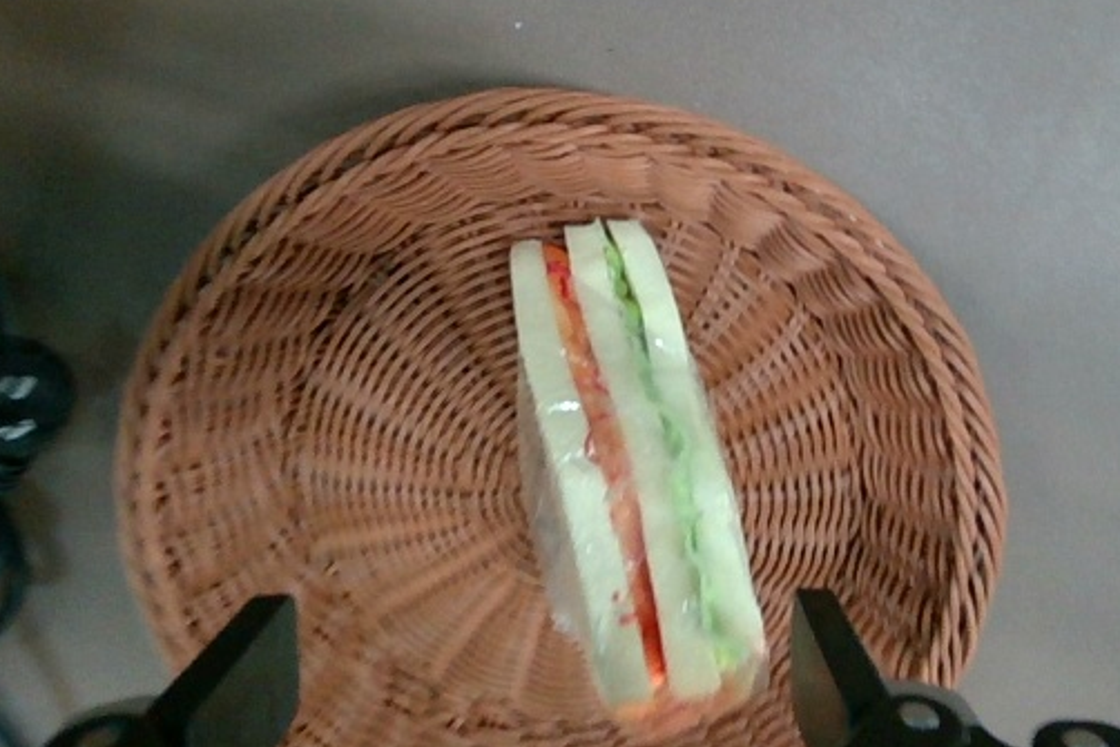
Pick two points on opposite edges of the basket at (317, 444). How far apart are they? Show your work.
True size ≈ 28.3 cm
Edges: (121, 439), (996, 439)
Size in pixels = 996 − 121 = 875 px
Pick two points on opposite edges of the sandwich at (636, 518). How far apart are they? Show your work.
True size ≈ 14.9 cm
Edges: (573, 226), (679, 711)
Size in pixels = √((679 − 573)² + (711 − 226)²) = 496 px
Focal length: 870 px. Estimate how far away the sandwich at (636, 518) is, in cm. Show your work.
Distance from the camera = focal length × true size / size in pixels = 870 × 14.9 / 496 = 26.1 cm
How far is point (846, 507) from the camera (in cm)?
32.9
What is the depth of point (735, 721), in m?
0.340
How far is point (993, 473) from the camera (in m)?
0.281
